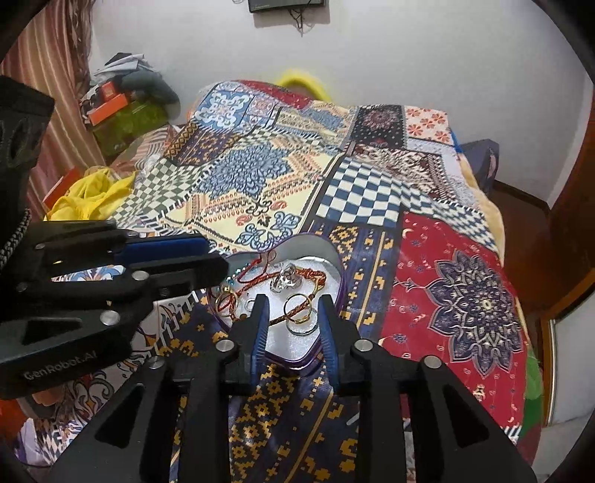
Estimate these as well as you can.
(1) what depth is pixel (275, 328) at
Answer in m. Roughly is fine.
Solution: Approximately 0.14 m
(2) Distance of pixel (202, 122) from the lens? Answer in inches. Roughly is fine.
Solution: Approximately 19 in
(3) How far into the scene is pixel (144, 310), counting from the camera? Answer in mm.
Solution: Approximately 72 mm
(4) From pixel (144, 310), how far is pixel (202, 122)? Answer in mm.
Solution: Approximately 541 mm
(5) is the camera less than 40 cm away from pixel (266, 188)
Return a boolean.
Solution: True
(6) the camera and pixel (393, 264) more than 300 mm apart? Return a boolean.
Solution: False
